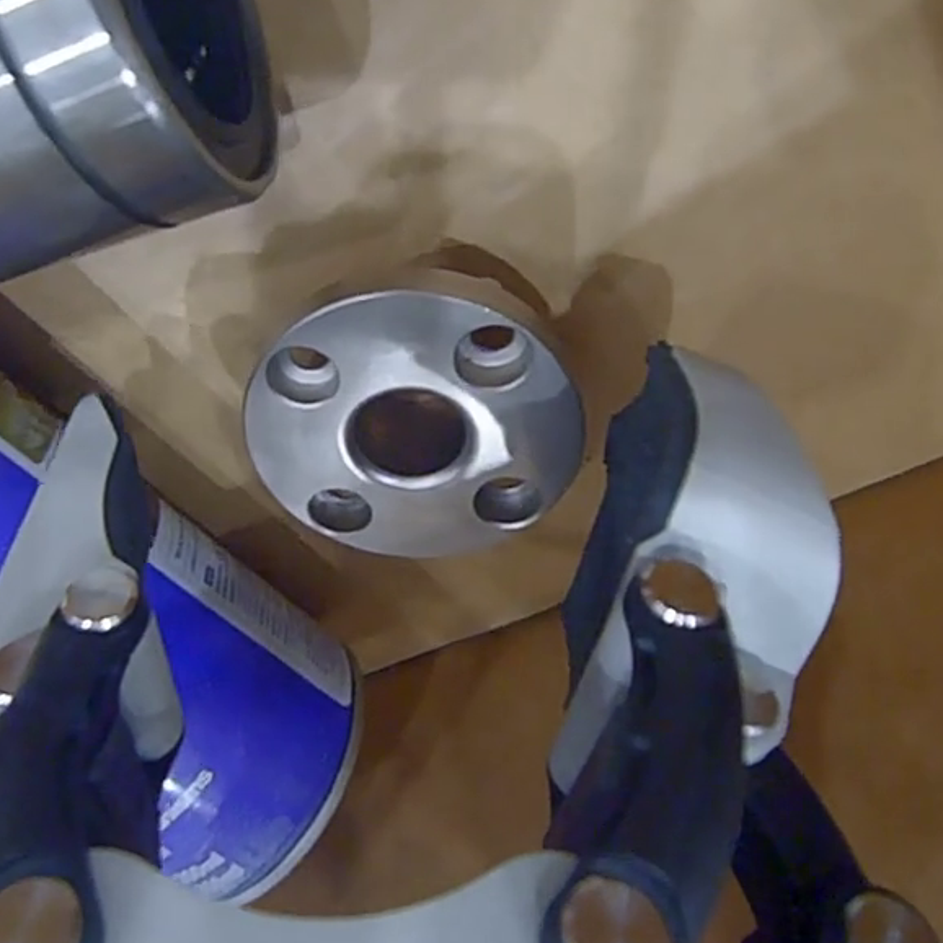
Estimate the small round steel flange's real width, not how big it looks in the image. Reply in plain English. The small round steel flange is approximately 5.5 centimetres in width.
